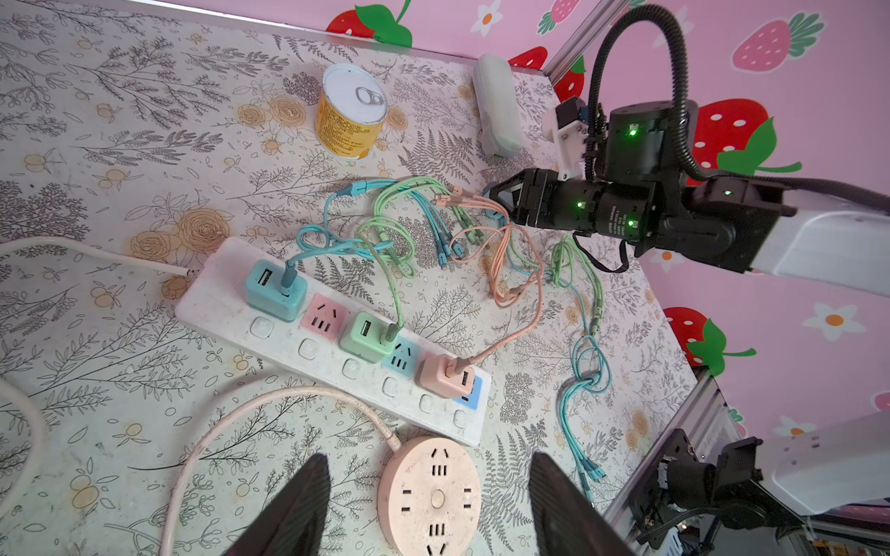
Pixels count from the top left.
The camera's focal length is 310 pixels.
- Would the fingers be to the left of the white power strip in this picture?
- nope
- Should the gripper move to the right or to the left in order to pull away from the pink socket?
- right
- If we drive the gripper forward 9.3 centimeters, do the fingertips go past the point where they'd be even with the pink socket?
- nope
